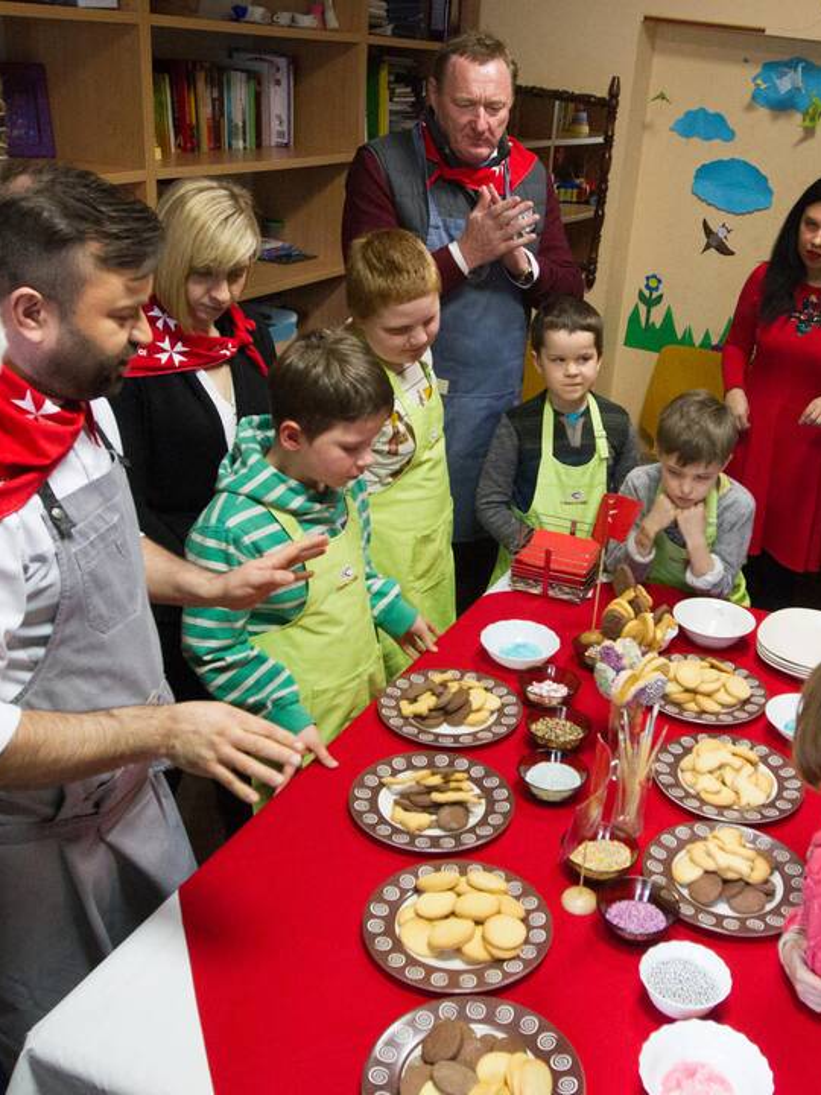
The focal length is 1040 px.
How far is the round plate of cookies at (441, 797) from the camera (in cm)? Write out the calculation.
Edges: (348, 795), (513, 812)
Physical size ~ 26.1 cm
Apparent size = sqrt((513 - 348)**2 + (812 - 795)**2) = 166 px
Depth = focal length * physical size / apparent size = 1040 * 26.1 / 166 = 163.5 cm
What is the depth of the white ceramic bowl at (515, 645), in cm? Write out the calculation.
Edges: (480, 644), (560, 644)
Physical size ~ 16.5 cm
Apparent size = 560 - 480 = 80 px
Depth = focal length * physical size / apparent size = 1040 * 16.5 / 80 = 214.5 cm
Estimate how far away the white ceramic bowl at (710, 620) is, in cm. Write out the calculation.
Edges: (673, 607), (750, 634)
Physical size ~ 17.6 cm
Apparent size = sqrt((750 - 673)**2 + (634 - 607)**2) = 82 px
Depth = focal length * physical size / apparent size = 1040 * 17.6 / 82 = 223.2 cm
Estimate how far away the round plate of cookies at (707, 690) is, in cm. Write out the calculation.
Edges: (663, 695), (766, 695)
Physical size ~ 19.7 cm
Apparent size = 766 - 663 = 103 px
Depth = focal length * physical size / apparent size = 1040 * 19.7 / 103 = 198.9 cm
